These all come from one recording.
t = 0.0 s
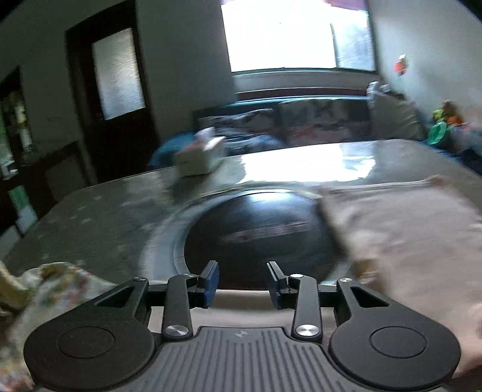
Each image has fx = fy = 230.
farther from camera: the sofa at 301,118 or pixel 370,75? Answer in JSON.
{"answer": "pixel 370,75"}

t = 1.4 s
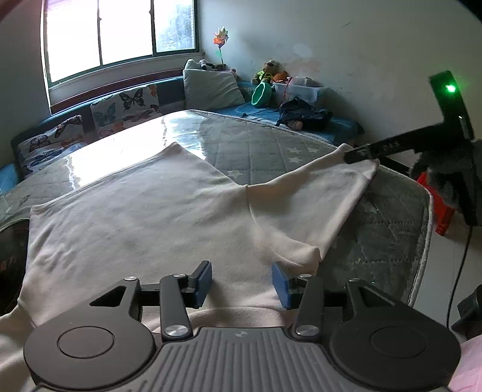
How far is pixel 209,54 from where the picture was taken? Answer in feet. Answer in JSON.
{"answer_ft": 8.1}

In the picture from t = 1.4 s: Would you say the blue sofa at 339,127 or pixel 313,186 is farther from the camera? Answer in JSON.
{"answer": "blue sofa at 339,127"}

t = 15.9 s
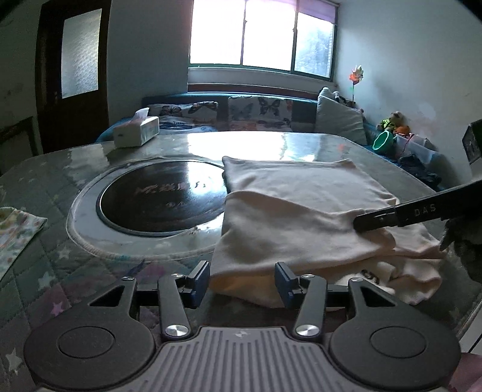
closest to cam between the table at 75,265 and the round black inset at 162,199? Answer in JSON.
{"answer": "table"}

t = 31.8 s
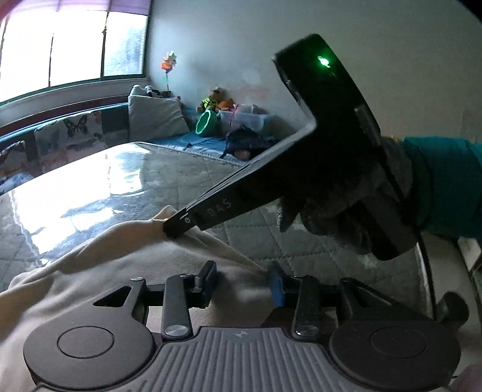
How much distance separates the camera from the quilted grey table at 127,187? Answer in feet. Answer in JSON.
{"answer_ft": 1.1}

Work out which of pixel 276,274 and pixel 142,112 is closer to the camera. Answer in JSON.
{"answer": "pixel 276,274"}

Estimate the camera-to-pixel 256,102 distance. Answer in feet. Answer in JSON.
{"answer_ft": 6.4}

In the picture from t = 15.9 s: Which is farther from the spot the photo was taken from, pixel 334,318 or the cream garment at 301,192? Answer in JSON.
{"answer": "cream garment at 301,192"}

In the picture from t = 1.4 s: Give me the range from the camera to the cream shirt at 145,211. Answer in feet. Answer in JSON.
{"answer_ft": 0.8}

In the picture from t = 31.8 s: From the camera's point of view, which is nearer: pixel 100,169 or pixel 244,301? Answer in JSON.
{"answer": "pixel 244,301"}

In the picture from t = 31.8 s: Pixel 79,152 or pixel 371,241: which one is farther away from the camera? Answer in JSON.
{"answer": "pixel 79,152"}

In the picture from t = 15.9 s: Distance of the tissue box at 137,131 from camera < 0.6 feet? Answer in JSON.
{"answer": false}

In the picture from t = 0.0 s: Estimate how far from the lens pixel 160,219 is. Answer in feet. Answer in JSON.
{"answer_ft": 1.2}

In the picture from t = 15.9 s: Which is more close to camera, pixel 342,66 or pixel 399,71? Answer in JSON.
{"answer": "pixel 399,71"}

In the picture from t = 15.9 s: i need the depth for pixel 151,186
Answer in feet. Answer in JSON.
{"answer_ft": 1.1}

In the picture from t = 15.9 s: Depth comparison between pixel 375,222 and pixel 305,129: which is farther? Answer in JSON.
{"answer": "pixel 305,129"}

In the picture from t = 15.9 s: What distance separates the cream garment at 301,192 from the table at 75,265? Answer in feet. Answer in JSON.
{"answer_ft": 1.0}

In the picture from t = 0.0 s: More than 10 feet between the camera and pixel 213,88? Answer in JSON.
{"answer": false}

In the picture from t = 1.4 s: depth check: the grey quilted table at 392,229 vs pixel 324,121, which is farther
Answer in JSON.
{"answer": "pixel 324,121"}

